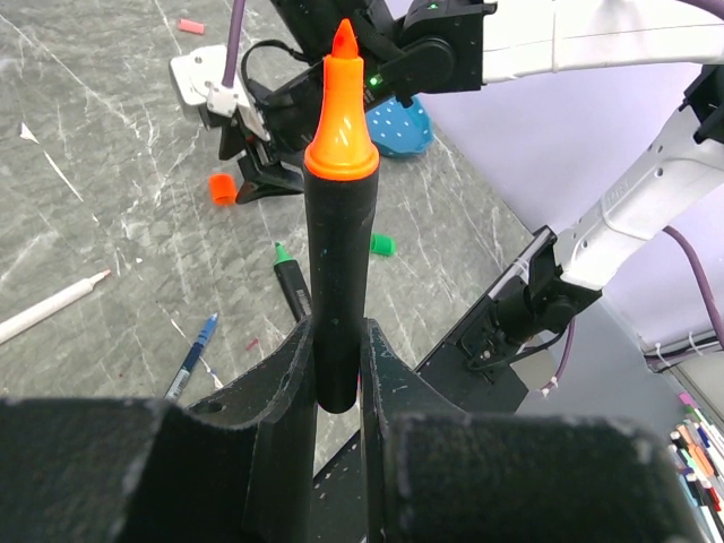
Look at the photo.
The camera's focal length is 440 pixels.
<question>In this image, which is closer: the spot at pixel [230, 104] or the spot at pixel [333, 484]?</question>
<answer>the spot at pixel [230, 104]</answer>
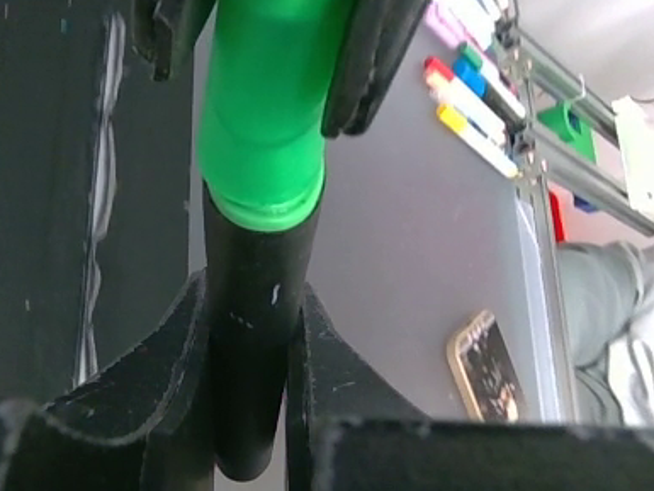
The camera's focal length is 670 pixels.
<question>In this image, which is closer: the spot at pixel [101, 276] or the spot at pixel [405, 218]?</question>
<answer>the spot at pixel [101, 276]</answer>
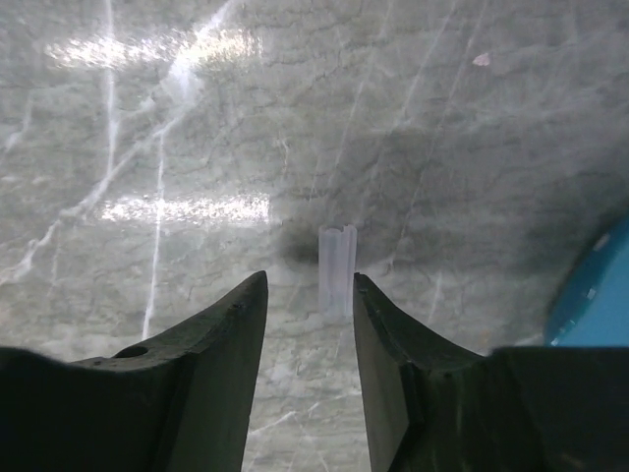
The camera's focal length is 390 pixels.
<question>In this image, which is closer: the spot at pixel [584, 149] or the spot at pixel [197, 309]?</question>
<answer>the spot at pixel [584, 149]</answer>
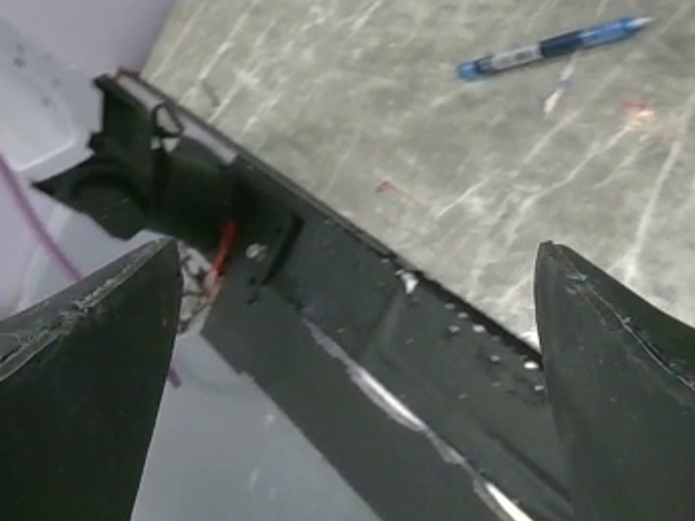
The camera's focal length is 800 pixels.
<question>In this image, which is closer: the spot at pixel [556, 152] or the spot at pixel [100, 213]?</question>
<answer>the spot at pixel [556, 152]</answer>
